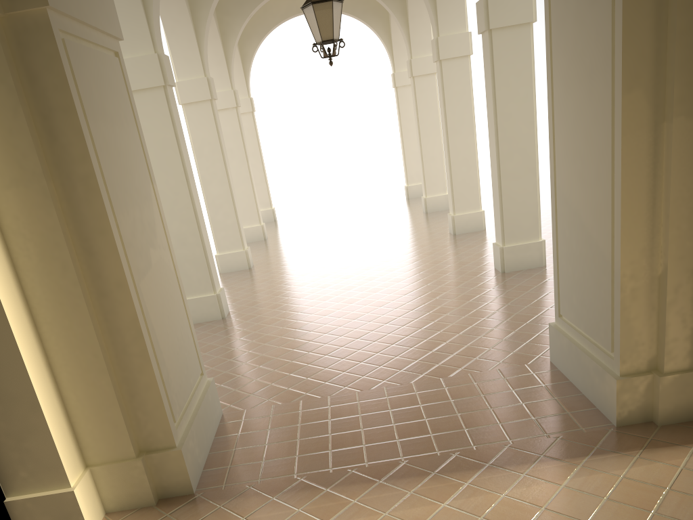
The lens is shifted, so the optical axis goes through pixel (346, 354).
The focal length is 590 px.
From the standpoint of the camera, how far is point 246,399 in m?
6.53

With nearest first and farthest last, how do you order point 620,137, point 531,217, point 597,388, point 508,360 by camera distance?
point 620,137
point 597,388
point 508,360
point 531,217

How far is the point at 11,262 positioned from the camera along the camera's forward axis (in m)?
4.11

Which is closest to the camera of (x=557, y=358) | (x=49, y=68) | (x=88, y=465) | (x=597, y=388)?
(x=49, y=68)

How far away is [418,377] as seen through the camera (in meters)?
6.36

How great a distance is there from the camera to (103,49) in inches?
184

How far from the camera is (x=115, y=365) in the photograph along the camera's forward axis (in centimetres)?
453

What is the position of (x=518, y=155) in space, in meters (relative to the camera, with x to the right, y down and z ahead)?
(2.63, -3.05, 9.09)

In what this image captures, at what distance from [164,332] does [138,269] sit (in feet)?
2.03

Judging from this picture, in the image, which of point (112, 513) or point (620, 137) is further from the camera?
point (112, 513)

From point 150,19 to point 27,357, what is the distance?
20.7ft

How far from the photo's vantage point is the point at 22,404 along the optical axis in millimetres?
4181

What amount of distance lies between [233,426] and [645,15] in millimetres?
4738

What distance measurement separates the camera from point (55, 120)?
391 centimetres

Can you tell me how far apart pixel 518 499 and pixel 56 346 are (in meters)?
3.51

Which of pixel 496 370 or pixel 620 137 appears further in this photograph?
pixel 496 370

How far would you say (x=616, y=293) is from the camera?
4.55 metres

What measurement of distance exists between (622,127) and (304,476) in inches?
138

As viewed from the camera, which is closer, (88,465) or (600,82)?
(600,82)

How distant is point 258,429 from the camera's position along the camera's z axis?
581 centimetres

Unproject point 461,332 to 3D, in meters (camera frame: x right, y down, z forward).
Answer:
(1.44, -0.27, 7.42)

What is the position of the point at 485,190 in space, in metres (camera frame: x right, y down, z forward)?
(4.54, -5.35, 19.33)

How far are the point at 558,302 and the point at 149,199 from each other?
3.96m
